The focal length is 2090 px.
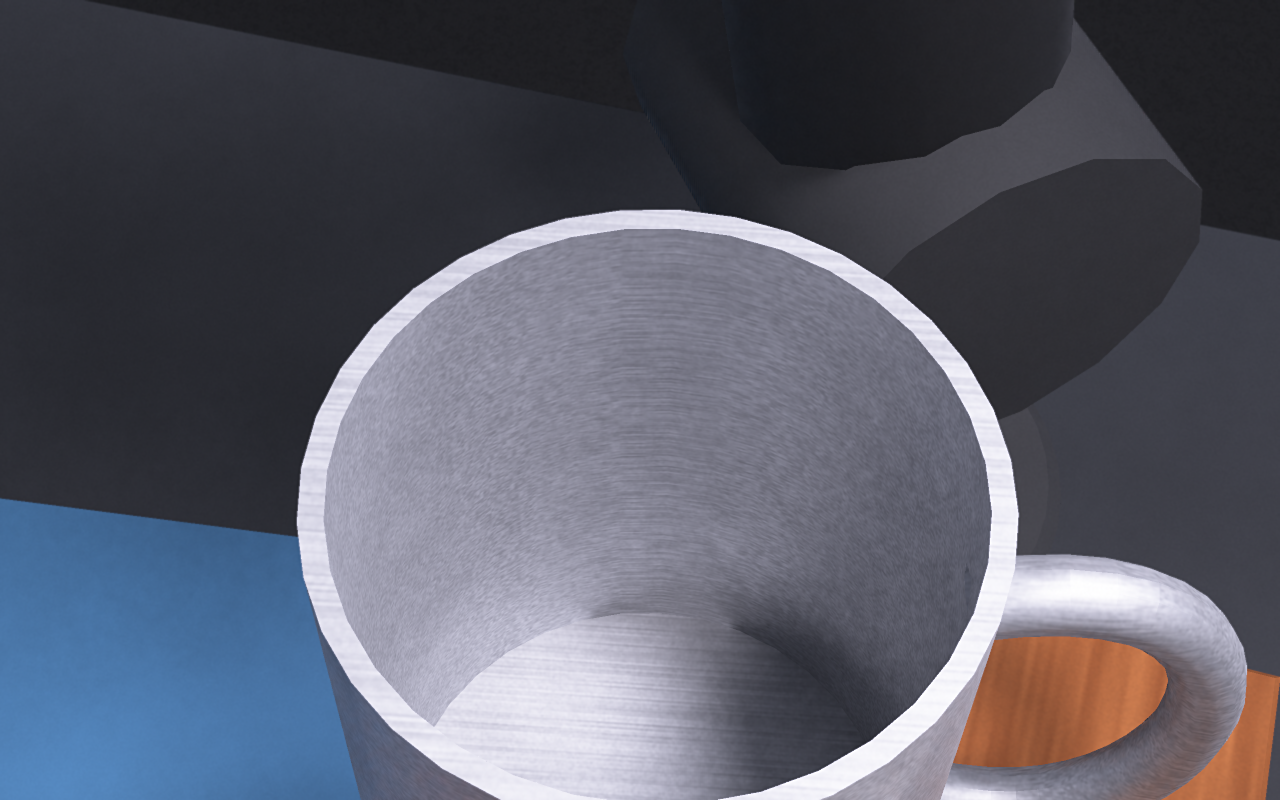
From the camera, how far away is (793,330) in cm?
27.0

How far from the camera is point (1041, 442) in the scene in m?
0.57

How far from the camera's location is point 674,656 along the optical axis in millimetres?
342

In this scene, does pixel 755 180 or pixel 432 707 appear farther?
pixel 755 180

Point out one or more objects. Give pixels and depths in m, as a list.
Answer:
- mug [698,539]: 0.324 m

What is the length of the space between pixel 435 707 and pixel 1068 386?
1.113 feet

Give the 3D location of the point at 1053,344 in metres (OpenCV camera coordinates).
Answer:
(0.089, -0.012, 0.449)

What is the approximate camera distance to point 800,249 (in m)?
0.26

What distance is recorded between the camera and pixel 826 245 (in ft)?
1.34

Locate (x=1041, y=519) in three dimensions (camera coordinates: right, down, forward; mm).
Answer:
(107, 32, 556)

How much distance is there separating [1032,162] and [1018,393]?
8.0 centimetres

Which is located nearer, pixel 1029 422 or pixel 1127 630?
pixel 1127 630

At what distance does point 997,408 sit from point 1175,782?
0.18 m

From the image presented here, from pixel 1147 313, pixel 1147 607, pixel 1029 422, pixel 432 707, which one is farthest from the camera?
pixel 1029 422

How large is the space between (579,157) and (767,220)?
25.5cm

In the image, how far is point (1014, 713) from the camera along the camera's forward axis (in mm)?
341

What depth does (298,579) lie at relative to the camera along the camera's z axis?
0.58 meters

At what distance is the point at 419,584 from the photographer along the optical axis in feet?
0.98
